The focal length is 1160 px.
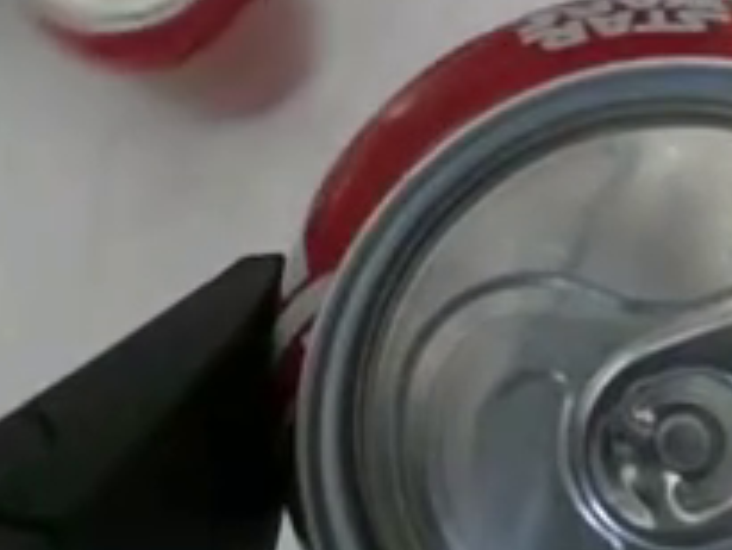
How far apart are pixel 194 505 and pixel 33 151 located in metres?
0.349

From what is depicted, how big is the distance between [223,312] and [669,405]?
0.118 ft

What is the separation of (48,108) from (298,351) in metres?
0.338

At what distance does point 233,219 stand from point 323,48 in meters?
0.067

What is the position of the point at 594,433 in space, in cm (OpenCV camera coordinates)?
(1.6, 1.1, 8.3)

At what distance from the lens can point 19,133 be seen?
41.3 cm

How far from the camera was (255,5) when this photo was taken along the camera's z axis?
0.302 m

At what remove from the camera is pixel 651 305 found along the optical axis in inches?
3.25

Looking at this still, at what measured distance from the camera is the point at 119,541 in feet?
0.240

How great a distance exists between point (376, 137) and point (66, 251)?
334mm

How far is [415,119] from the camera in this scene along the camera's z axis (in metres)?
0.089

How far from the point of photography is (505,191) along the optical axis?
0.276 feet

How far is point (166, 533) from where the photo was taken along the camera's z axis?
0.079 metres

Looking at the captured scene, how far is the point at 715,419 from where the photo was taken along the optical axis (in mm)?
82

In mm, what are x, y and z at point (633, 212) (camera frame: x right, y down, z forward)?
(20, -5, 83)

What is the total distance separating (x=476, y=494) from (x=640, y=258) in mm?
21

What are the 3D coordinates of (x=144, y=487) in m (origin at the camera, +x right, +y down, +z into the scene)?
(-0.013, 0.013, 0.076)

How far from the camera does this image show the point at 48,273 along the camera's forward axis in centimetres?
41.1
